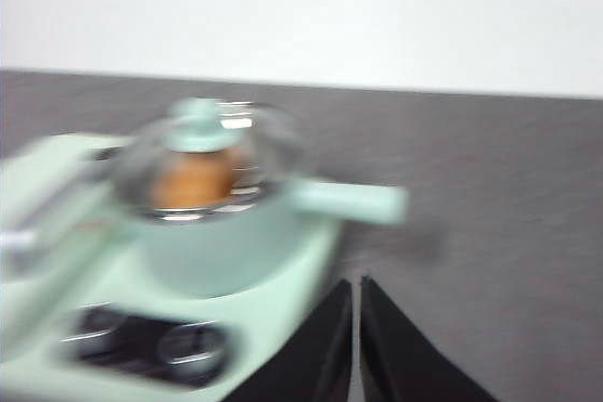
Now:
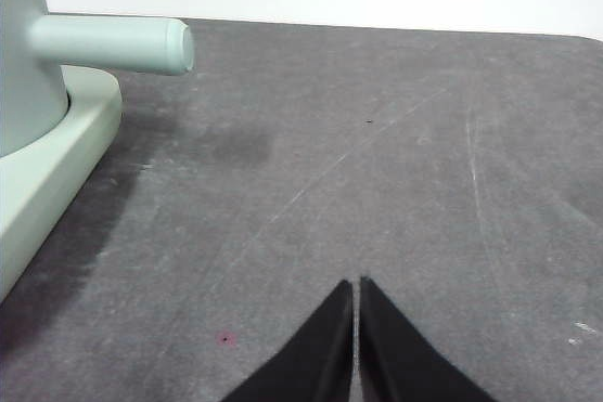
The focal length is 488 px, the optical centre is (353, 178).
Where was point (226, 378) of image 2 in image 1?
out of view
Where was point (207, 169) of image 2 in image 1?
[400, 266]
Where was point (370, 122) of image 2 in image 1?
[535, 223]
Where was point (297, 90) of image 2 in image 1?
[470, 180]
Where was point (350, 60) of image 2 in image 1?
[520, 142]
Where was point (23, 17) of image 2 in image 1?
[299, 189]
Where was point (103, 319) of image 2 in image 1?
hidden
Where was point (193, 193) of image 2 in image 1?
[391, 289]
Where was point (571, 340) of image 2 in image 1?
out of view
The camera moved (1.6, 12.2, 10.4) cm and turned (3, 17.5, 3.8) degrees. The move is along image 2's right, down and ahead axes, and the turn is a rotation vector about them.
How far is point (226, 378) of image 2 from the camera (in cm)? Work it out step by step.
Match in image 1: out of view, so can't triangulate
Depth by eye ≈ 23.0 cm
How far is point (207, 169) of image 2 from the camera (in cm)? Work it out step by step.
Match in image 1: (400, 266)
Lens distortion: small
With the camera's turn undone = (400, 266) rotated by (-3, -17.5, -3.8) degrees = (256, 296)
Disparity in y = 296 − 169 = 127 px
Pixels from centre = 296 − 178 = 118 px
Depth = (focal length × move down − pixels from centre × move ahead) / disparity = (488 × 12.2 − 118 × 10.4) / 127 = (5953.6 − 1227.2) / 127 = 4726.4 / 127 = 37.2 cm
